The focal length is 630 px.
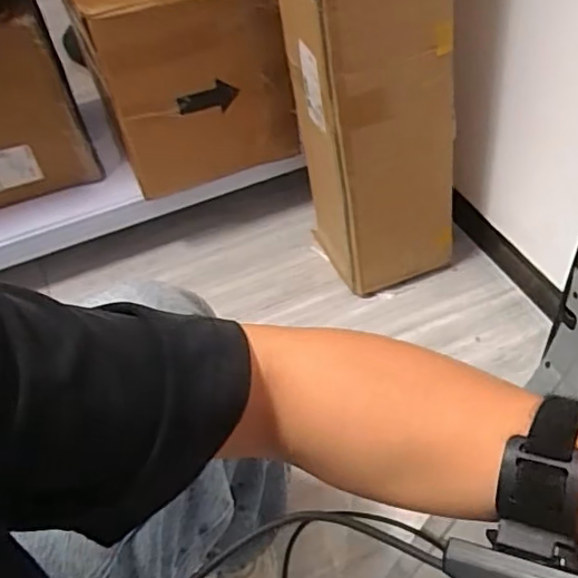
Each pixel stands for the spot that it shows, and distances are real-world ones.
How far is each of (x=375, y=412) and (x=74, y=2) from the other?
0.870 meters

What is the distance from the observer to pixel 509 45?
3.495 feet

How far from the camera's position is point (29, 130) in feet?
3.710

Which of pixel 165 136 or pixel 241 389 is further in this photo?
pixel 165 136

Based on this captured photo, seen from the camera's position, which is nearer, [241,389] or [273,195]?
[241,389]

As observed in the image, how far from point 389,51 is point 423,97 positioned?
0.089 metres

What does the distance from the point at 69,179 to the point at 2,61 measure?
213mm

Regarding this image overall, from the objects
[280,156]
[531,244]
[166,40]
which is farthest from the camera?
[280,156]

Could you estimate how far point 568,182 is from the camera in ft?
3.451

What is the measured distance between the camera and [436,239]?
1.095m

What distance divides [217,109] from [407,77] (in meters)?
0.364

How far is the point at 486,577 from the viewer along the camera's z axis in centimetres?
27.0

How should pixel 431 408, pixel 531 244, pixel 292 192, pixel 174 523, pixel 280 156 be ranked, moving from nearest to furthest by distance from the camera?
1. pixel 431 408
2. pixel 174 523
3. pixel 531 244
4. pixel 280 156
5. pixel 292 192

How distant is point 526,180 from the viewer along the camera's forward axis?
1.100m

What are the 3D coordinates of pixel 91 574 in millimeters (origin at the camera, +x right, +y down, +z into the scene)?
(-139, 204, 466)

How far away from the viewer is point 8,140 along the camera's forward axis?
1.133 meters

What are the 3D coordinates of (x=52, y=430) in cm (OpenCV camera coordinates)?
(-10.1, 6.2, 28.8)

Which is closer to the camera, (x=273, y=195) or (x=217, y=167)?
(x=217, y=167)

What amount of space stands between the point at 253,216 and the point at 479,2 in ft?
1.985

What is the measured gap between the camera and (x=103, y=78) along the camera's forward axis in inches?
40.40

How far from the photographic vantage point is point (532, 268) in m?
1.095

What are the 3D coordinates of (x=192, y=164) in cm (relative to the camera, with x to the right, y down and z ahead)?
(-16.6, -21.9, 114.0)

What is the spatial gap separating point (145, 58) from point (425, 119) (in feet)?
1.443
